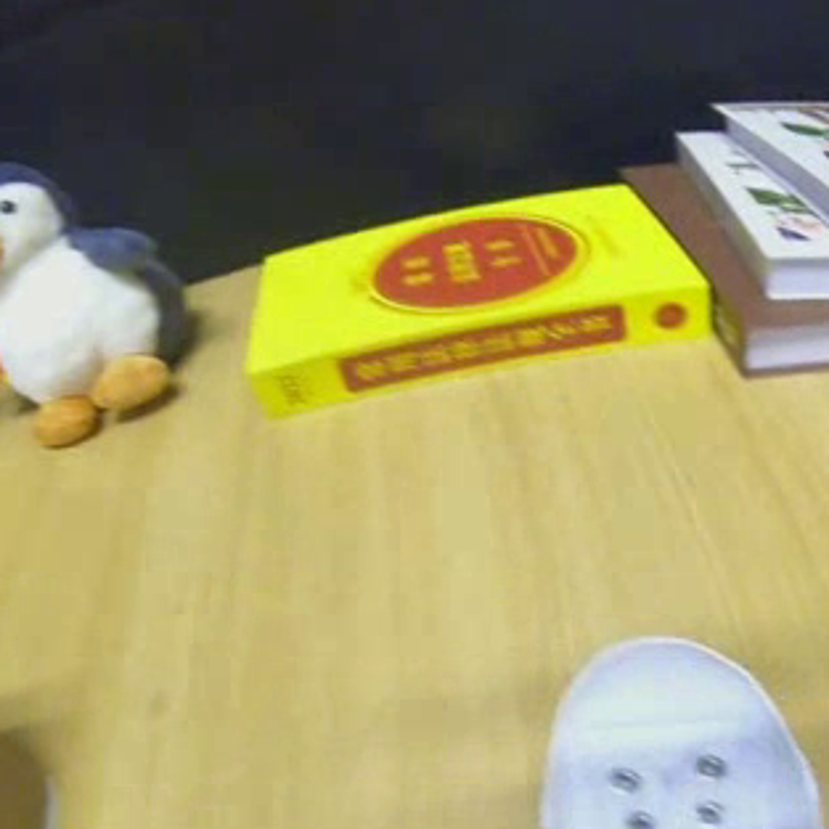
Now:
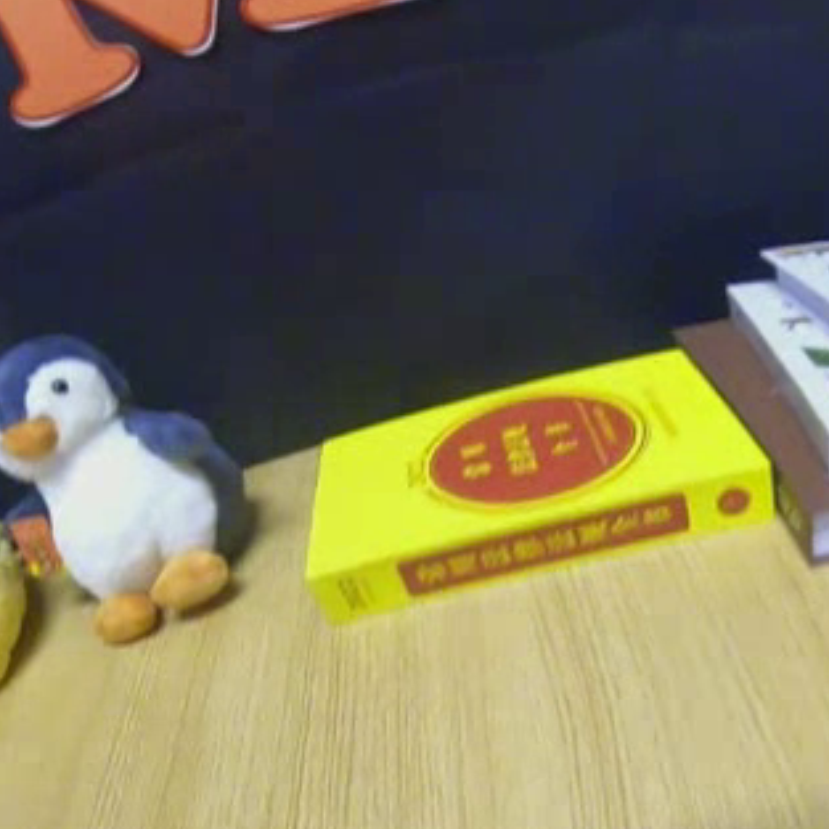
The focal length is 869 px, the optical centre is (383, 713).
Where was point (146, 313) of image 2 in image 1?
[95, 147]
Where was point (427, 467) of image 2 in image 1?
[370, 277]
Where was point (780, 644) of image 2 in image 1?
[711, 443]
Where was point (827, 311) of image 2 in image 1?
[775, 158]
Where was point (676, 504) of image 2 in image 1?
[614, 314]
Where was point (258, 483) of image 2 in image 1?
[199, 298]
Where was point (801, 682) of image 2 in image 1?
[732, 483]
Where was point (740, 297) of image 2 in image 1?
[688, 143]
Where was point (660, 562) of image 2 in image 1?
[596, 366]
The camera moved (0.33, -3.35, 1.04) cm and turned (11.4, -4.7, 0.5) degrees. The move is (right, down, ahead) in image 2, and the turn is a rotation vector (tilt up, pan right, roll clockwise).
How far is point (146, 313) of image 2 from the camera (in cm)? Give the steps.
Match in image 1: (95, 147)
Lens distortion: too large to triangulate
Depth ≈ 68.2 cm
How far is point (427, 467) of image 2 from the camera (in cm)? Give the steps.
Match in image 1: (370, 277)
Lens distortion: too large to triangulate
Depth ≈ 52.6 cm
